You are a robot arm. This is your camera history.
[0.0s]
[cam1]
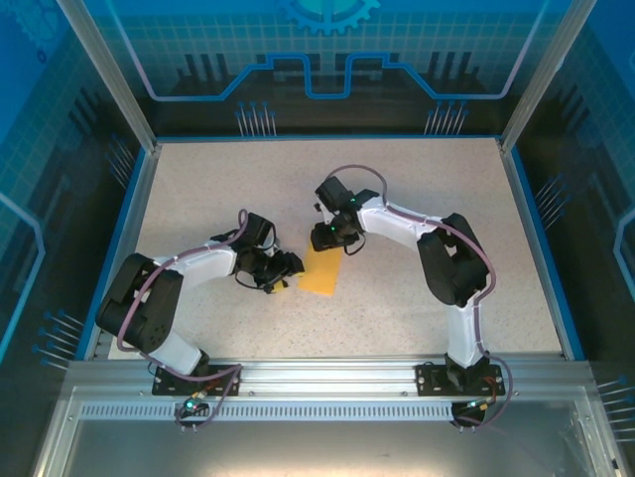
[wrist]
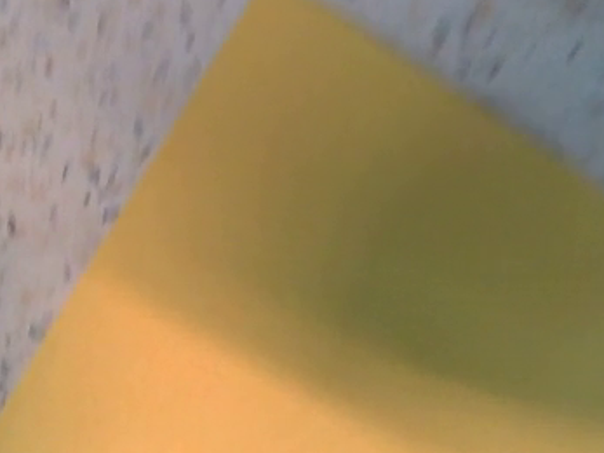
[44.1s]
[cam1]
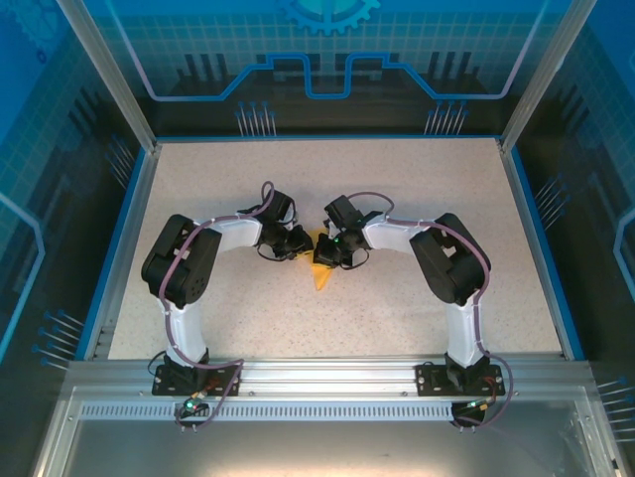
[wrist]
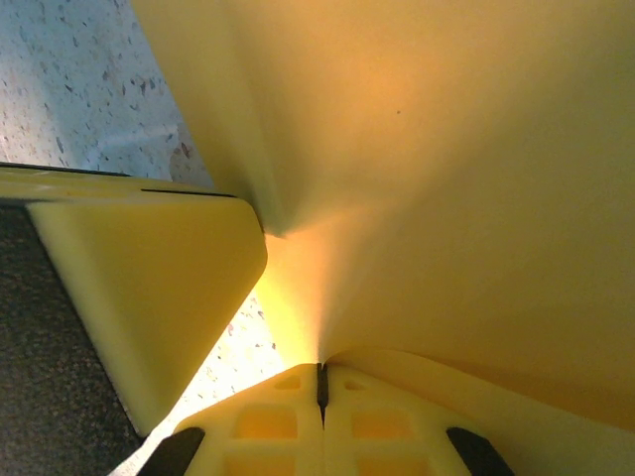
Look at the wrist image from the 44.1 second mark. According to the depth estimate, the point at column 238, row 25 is 7 centimeters from the camera.
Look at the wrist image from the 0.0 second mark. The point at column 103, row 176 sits 13 centimeters from the camera.
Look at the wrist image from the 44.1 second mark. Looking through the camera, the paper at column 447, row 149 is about 6 centimeters away.
